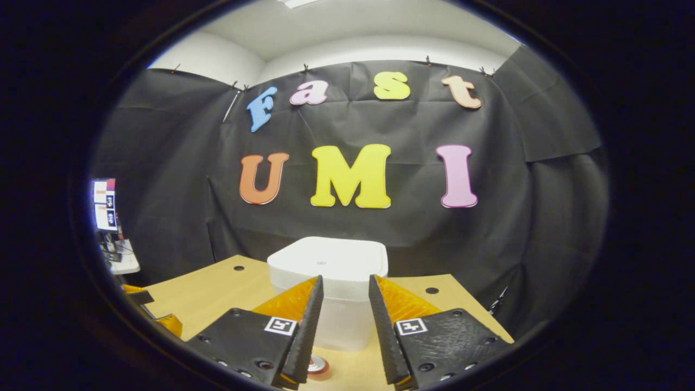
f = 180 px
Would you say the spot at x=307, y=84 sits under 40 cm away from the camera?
No
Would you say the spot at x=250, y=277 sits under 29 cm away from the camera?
No
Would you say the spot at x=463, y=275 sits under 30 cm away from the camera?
No
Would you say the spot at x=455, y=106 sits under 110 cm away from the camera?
Yes
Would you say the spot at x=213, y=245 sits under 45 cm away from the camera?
No
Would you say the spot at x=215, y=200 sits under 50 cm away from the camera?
No
